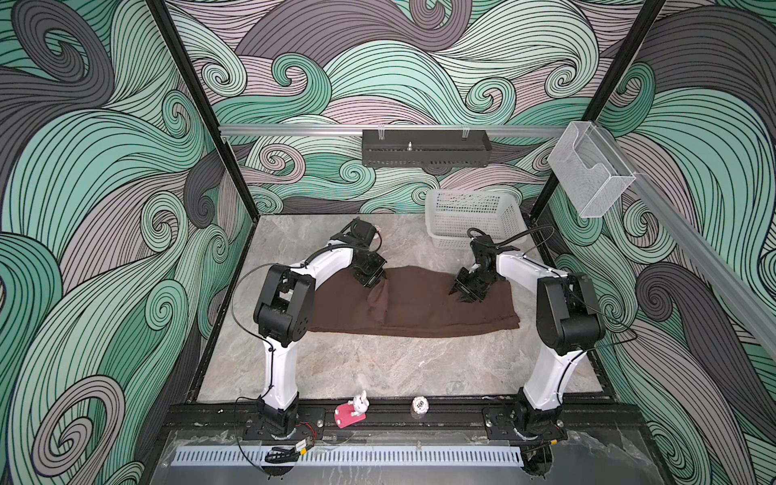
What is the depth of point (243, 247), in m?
1.194
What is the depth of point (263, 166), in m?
1.116
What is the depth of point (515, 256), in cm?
69.3
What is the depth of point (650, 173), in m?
0.752
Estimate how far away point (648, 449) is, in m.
0.714
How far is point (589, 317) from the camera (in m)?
0.523
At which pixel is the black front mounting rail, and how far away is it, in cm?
(589, 418), 76.0 cm
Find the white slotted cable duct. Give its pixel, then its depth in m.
(436, 455), 0.709 m
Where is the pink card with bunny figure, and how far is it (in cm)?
(353, 412), 72.1 cm
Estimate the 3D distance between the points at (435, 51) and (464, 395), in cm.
96.2
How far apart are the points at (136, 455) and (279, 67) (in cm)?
104.0
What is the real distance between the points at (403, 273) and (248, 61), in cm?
80.6
